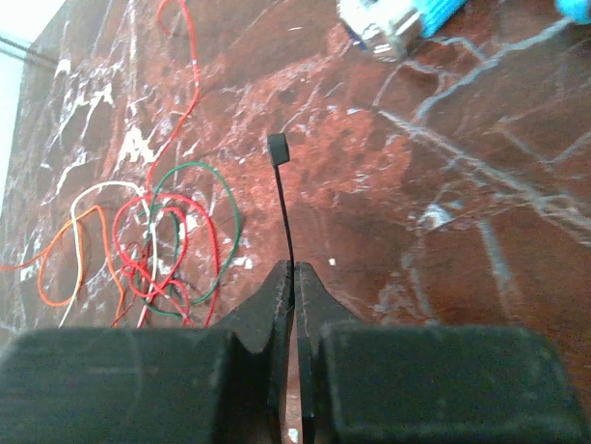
1. Tell me: point (232, 172) or point (270, 298), which is nearer the camera? Return JSON.
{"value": "point (270, 298)"}
2. More than 30 centimeters between the camera and point (181, 297)? Return JSON.
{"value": false}
3. Is point (513, 375) less than 1.5 centimeters from the camera? Return JSON.
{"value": false}
4. Please estimate how far point (270, 298) lies from point (513, 375). Answer in cm. Return JSON.
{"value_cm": 7.4}
